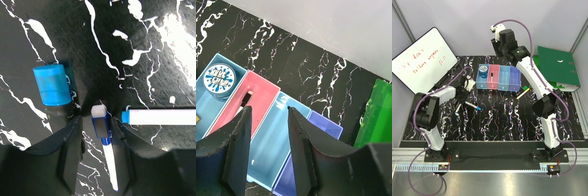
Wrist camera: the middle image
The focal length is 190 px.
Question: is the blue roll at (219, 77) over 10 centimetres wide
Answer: No

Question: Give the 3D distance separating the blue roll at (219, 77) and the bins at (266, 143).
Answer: 17.4 centimetres

